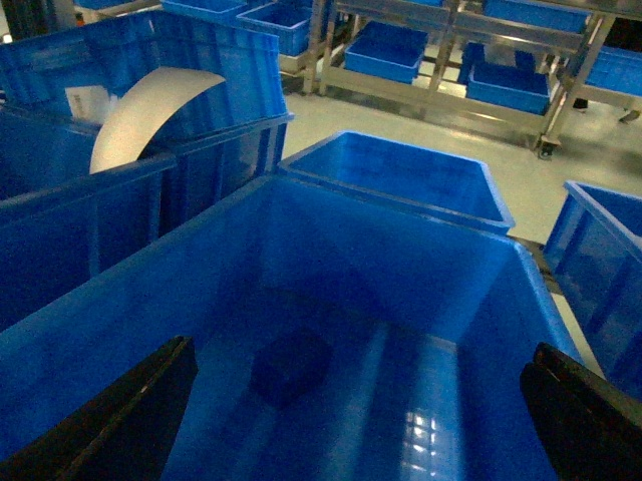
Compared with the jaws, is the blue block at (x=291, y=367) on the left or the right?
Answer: left
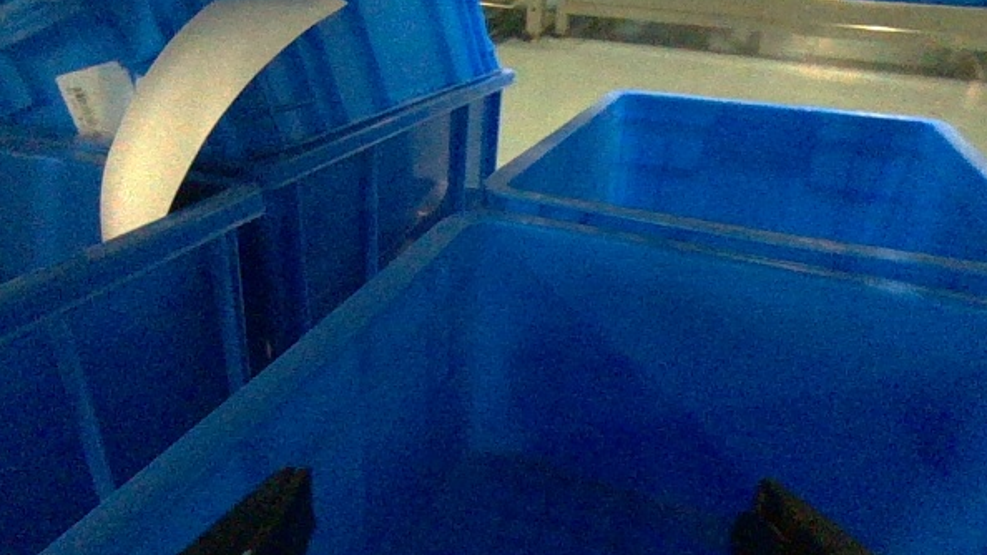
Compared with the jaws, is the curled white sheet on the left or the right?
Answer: left
